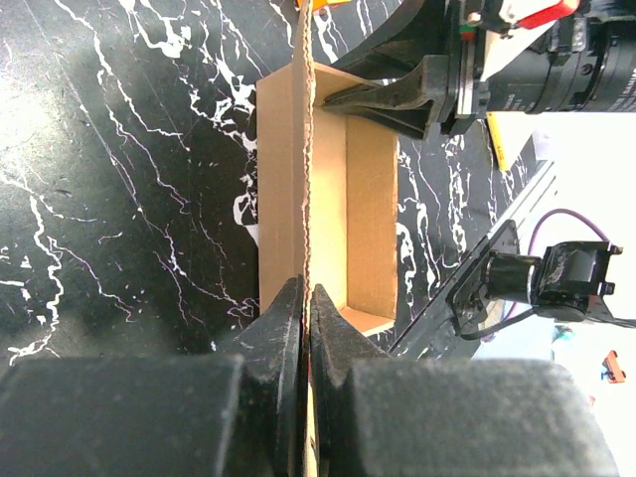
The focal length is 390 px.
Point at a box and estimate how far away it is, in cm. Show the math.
Position in the image: (370, 199)
Endpoints: (258, 171), (396, 171)
Size in the image = 396 - 258 = 138 px
Real size ≈ 10.6 cm
Depth = focal length × real size / size in the image = 390 × 10.6 / 138 = 30.0 cm
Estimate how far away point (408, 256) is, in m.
0.409
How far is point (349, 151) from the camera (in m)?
0.319
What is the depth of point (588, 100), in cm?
21.5
